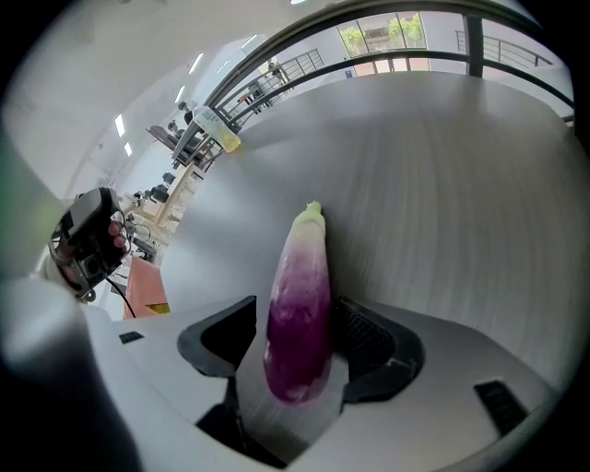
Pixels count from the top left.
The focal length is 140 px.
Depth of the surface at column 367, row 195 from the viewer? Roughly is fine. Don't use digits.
Five inches
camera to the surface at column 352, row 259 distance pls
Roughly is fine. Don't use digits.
Four inches
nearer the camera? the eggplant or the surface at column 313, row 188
The eggplant
